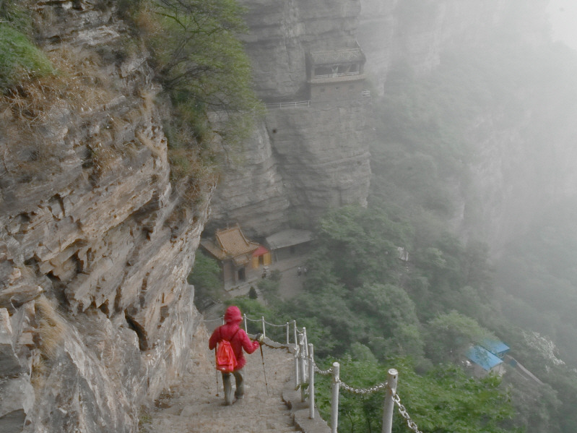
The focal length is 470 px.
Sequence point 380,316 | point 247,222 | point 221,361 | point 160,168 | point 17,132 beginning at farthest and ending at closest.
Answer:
point 247,222
point 380,316
point 160,168
point 221,361
point 17,132

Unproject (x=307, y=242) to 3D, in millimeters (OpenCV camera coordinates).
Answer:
(1012, 1354, 24433)

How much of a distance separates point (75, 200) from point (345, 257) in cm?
1768

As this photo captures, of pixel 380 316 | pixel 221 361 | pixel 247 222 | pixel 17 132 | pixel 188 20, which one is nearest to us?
pixel 17 132

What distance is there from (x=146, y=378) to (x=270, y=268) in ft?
54.0

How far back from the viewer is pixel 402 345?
1762cm

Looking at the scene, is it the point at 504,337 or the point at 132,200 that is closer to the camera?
the point at 132,200

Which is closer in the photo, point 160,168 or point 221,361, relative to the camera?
point 221,361

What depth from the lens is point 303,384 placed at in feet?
20.6

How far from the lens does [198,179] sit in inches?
338

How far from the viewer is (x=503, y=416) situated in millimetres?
6718

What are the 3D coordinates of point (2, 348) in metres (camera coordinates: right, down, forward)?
(-1.93, 0.89, 3.12)

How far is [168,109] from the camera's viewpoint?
8379 mm

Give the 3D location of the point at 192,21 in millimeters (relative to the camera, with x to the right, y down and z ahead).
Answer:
(-1982, -4023, 9633)

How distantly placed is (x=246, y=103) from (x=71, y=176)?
6614 millimetres

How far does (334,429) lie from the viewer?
4.37 m

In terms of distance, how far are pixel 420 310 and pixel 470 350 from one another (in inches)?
107

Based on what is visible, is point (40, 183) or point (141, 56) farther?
point (141, 56)

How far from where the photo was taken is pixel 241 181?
73.4ft

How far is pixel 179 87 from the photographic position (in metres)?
9.04

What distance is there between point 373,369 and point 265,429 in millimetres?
2819

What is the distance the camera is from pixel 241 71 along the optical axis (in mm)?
10527

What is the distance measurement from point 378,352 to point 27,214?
15.1 metres
